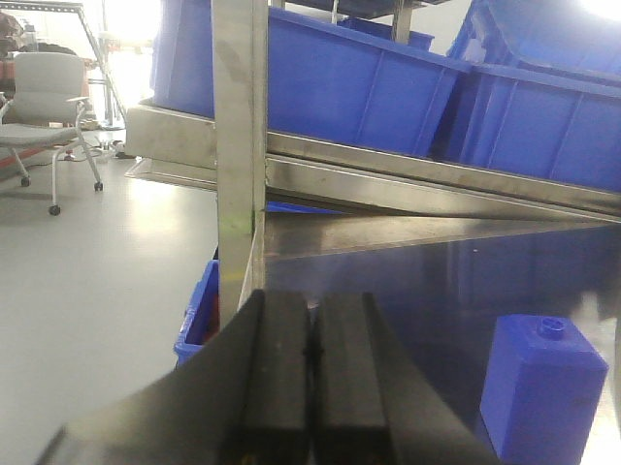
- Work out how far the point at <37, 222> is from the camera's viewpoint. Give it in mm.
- 2502 mm from the camera.
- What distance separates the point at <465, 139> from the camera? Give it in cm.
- 73.2 cm.
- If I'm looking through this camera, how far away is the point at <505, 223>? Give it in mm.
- 660 mm or so.
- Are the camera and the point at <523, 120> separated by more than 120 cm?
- No
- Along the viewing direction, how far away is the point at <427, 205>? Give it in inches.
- Maybe 26.5 in.
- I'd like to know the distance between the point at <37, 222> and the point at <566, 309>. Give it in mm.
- approx 2608 mm
